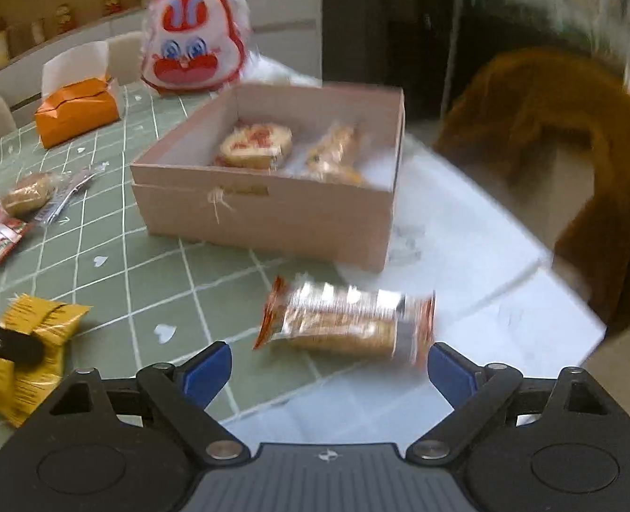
Prompt: Along the viewing direction, how far away is the brown coat at pixel (596,171)?
Response: approximately 36.0 cm

Prompt: Please report the distance between the lens and the open pink box at pixel (276,208).
Response: approximately 23.4 cm

Prompt: Please tell me whether the rabbit-face bag at pixel (196,49) or pixel (244,184) is farther from the camera.
Response: the rabbit-face bag at pixel (196,49)

Prompt: how far apart pixel (294,111) and the rabbit-face bag at pixel (196,49)
Response: approximately 28.3 cm

